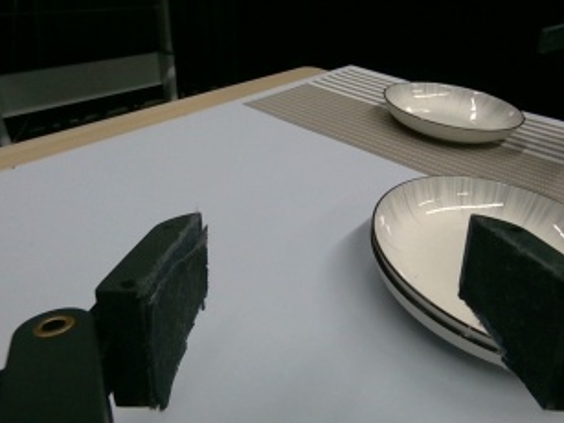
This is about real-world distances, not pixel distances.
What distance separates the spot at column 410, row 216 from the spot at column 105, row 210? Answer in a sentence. The distance is about 0.244 metres.
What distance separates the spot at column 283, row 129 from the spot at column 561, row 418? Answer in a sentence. The distance is about 0.387 metres.
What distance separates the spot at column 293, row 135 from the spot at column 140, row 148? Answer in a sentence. The distance is about 0.172 metres.
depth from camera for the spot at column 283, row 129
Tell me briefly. Roughly 0.492 metres.
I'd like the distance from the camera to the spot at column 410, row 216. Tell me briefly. Approximately 0.305 metres.
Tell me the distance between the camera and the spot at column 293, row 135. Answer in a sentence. It's roughly 0.480 metres from the lens.
